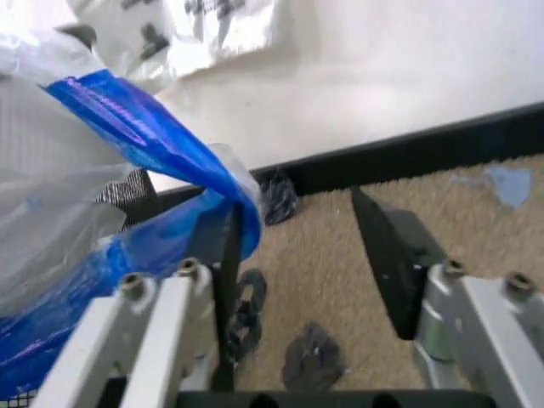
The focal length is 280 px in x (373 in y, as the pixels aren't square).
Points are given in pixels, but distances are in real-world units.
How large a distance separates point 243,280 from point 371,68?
10.54 inches

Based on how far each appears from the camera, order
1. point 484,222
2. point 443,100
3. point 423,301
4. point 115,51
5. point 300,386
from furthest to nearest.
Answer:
point 115,51
point 443,100
point 484,222
point 300,386
point 423,301

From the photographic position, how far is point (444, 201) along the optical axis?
0.338 meters

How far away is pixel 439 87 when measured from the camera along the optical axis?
0.327 metres

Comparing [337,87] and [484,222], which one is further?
[337,87]

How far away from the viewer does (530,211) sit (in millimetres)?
286

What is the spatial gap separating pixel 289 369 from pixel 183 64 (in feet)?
1.100

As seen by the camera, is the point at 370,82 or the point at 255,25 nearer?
the point at 255,25

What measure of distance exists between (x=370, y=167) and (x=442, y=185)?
0.092m

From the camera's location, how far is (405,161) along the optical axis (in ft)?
1.232

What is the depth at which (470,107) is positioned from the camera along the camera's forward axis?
32.8cm

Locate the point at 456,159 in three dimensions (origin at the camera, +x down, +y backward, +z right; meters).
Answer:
(-0.044, -0.352, 0.241)

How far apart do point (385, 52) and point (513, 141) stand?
0.172m

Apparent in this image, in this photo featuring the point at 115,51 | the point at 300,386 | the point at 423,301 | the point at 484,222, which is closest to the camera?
the point at 423,301

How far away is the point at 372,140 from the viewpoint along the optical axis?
1.256ft

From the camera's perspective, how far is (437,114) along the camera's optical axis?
0.342m

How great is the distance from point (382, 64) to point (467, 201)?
15.9 centimetres

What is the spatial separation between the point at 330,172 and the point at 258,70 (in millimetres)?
154

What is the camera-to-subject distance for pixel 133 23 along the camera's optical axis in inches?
14.95

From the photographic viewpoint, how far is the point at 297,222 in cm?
42.5

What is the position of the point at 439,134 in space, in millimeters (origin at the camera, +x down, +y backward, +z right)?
(-67, -348, 216)

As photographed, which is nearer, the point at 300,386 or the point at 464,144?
the point at 300,386

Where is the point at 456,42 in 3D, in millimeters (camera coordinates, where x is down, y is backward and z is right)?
(-134, -301, 206)
